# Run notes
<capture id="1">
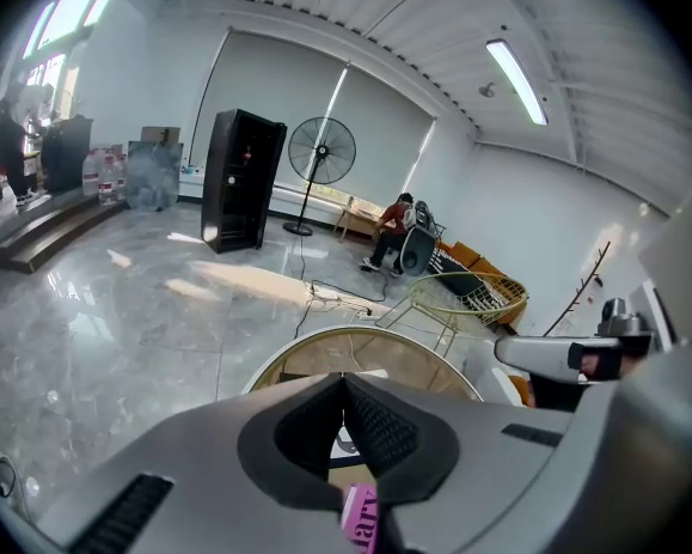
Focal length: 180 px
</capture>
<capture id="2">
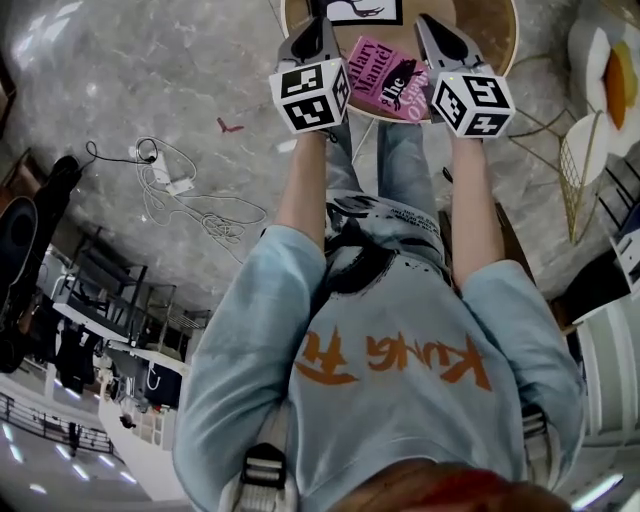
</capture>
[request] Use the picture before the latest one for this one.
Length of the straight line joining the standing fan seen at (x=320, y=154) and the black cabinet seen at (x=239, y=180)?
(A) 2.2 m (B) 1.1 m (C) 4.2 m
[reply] B
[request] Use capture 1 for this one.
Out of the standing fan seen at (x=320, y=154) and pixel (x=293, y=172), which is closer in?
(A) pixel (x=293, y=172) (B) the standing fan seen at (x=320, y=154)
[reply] B
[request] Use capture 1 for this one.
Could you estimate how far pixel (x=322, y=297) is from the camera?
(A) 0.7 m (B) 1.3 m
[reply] B
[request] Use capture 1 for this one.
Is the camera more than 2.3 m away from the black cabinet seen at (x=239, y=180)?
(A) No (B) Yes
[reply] A
